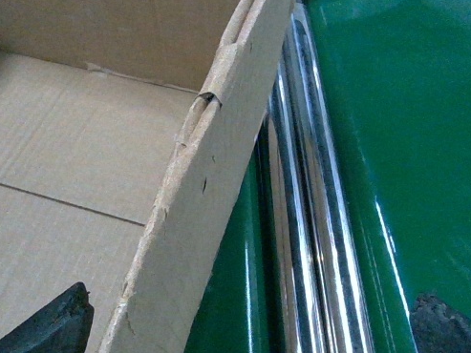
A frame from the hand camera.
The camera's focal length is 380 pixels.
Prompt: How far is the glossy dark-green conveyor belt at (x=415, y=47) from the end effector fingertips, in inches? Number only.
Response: 17

